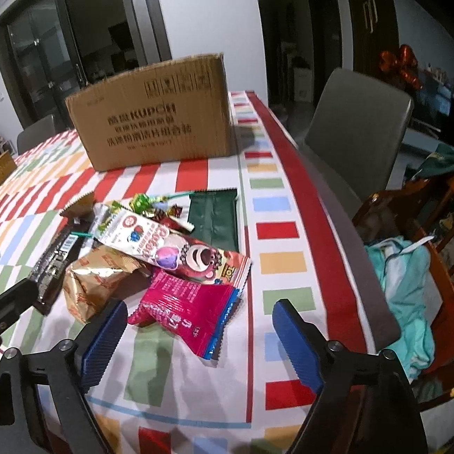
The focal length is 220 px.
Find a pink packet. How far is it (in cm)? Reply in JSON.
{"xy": [196, 311], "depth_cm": 13.3}
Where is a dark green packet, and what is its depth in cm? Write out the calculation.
Position in the image: (213, 216)
Edge pixels: (189, 222), (237, 220)
Size in pixels = √((237 − 189)² + (222 − 220)²) = 48 px
True size ≈ 4.6 cm
Distance from the camera = focal length × true size ÷ size in pixels = 220 × 4.6 ÷ 48 = 21.1 cm
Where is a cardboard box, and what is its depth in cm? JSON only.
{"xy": [166, 111], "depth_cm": 24.0}
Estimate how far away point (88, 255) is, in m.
0.169
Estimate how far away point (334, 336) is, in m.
0.123
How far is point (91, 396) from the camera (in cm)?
11.6
